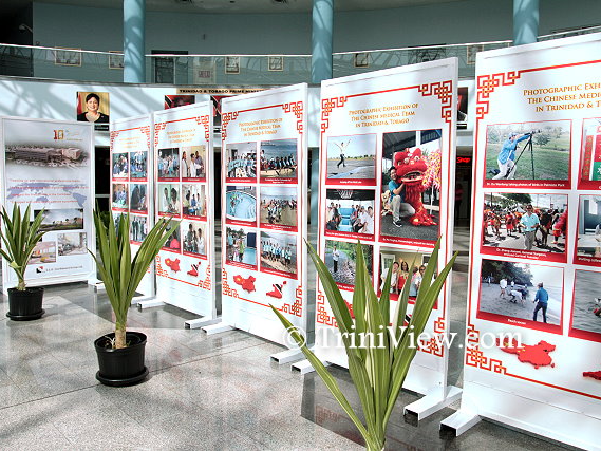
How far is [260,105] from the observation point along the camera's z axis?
430cm

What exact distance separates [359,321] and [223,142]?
3.08 meters

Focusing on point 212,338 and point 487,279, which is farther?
point 212,338

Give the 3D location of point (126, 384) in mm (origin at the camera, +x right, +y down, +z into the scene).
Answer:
(-1174, 1076, 3458)

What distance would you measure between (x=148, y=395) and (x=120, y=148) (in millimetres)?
3848

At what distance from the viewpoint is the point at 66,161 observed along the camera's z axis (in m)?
6.71

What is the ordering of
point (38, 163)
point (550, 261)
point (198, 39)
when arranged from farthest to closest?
point (198, 39)
point (38, 163)
point (550, 261)

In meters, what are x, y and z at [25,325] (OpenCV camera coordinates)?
(-2.61, 0.96, 4.91)

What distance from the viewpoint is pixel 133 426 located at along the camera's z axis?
288 cm

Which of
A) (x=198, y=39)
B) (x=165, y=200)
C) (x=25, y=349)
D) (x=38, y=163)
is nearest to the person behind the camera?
(x=25, y=349)

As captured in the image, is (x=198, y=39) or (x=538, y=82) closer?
(x=538, y=82)

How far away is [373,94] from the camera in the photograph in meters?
3.40

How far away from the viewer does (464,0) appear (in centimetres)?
1586

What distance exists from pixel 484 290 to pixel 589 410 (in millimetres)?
768

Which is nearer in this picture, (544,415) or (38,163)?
(544,415)

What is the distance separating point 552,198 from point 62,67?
40.6 feet

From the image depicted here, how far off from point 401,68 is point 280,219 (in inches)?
62.6

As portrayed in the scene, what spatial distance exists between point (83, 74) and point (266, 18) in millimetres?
7545

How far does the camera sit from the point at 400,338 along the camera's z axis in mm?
2050

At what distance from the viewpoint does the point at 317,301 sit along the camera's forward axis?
3.82 meters

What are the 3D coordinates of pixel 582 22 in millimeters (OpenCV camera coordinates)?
(8014, -5763, 14209)

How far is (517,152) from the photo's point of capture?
8.90 feet

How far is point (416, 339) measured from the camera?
79.9 inches
